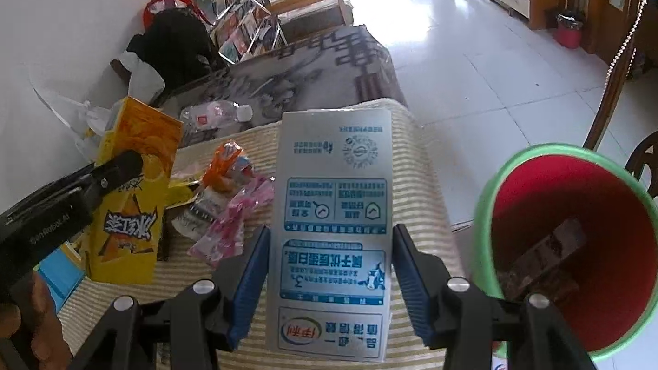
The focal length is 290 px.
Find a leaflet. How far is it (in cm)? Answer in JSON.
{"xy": [332, 227], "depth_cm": 11.0}
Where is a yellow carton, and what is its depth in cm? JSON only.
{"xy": [120, 243], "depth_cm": 15.0}
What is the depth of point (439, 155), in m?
1.277
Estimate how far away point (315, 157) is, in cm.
12.0
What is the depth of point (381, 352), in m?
0.093
